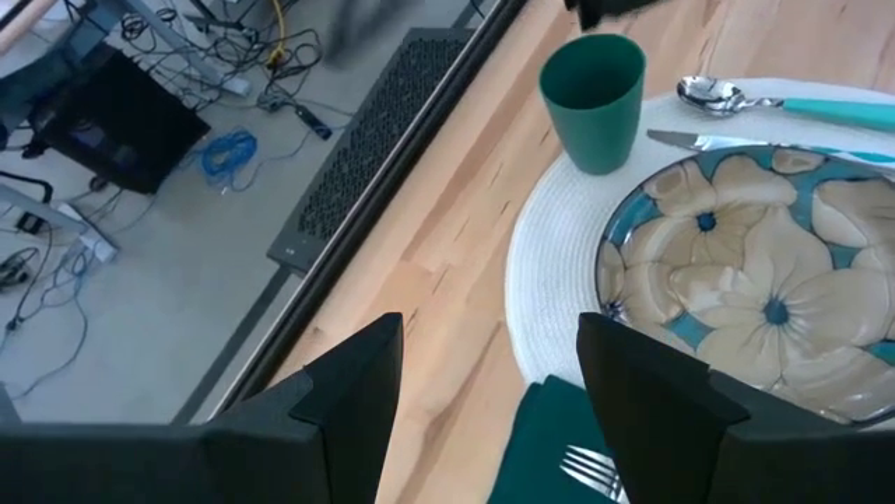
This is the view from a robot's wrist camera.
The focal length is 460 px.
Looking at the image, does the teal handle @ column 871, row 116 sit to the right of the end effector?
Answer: yes
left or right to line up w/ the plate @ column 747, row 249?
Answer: right
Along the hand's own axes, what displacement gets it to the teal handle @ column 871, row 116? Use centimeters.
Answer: right 31.6, up 3.8, forward 26.9
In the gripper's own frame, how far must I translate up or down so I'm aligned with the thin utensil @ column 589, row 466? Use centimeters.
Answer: down 18.8
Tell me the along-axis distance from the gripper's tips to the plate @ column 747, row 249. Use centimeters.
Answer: 22.3
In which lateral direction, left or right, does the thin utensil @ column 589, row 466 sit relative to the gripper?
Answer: right
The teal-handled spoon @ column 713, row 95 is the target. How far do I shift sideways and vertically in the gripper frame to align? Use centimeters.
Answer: right 22.5, up 5.3
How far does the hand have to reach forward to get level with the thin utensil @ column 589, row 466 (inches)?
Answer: 5.8
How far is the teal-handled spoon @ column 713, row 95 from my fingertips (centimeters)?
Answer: 40.6
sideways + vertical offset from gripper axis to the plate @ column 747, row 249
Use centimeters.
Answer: right 21.1, down 5.5
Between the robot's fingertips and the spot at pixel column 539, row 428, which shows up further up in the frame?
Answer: the robot's fingertips
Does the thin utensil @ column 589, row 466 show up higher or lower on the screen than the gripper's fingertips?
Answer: lower
